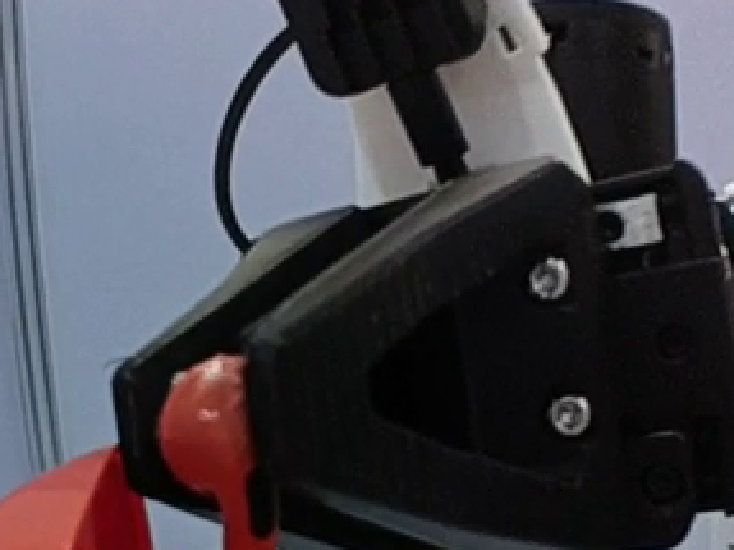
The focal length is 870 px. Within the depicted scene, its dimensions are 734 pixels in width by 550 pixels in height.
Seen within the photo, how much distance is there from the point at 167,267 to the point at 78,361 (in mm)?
171

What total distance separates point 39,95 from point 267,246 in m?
0.941

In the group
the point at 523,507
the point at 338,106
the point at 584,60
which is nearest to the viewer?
the point at 523,507

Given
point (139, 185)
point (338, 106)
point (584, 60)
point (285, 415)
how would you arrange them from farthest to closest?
point (139, 185), point (338, 106), point (584, 60), point (285, 415)

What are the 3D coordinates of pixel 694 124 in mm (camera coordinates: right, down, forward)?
(325, -152, 819)

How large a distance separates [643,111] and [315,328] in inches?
6.36

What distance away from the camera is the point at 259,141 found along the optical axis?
0.927 metres

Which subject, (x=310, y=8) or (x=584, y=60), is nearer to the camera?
(x=310, y=8)

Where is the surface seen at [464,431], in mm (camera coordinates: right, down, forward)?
(15, 24, 134)

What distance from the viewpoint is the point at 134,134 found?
95.8cm

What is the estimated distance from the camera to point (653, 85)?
228mm

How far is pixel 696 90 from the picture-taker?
814mm

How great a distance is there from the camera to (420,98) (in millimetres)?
165

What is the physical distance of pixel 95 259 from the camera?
0.985 m

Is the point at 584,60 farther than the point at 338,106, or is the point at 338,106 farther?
the point at 338,106

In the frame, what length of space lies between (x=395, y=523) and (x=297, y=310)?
3.0 centimetres

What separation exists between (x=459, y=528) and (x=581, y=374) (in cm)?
3.7

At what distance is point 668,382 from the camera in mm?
144

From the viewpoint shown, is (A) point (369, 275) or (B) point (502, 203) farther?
(B) point (502, 203)

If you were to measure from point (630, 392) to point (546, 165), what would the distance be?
0.041 metres

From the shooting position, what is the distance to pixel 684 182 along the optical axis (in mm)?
155

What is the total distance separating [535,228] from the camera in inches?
5.11

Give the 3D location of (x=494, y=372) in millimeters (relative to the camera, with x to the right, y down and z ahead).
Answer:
(20, 15, 133)
